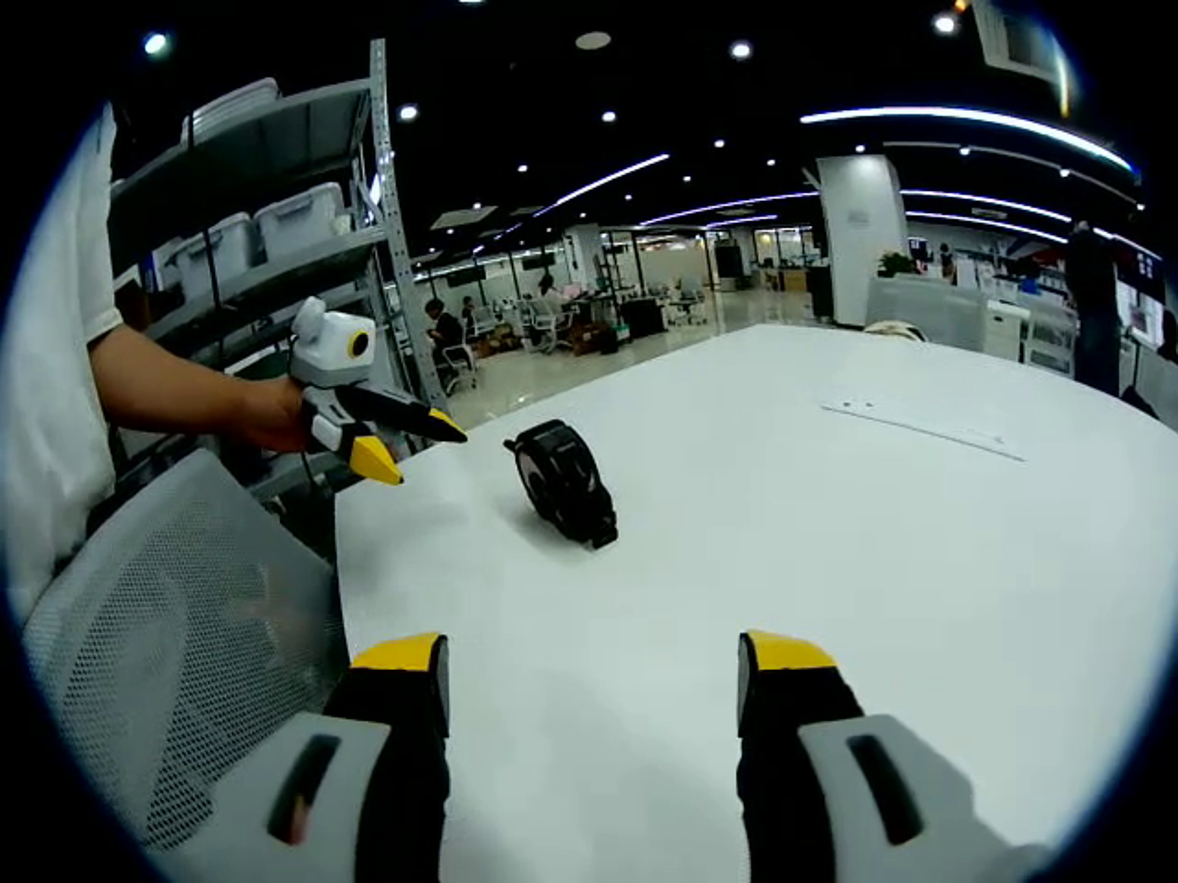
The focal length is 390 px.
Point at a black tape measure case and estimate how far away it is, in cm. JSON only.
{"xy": [571, 497], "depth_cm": 29.4}
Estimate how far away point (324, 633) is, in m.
0.250
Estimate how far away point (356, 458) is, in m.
0.262
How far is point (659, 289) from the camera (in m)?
5.225
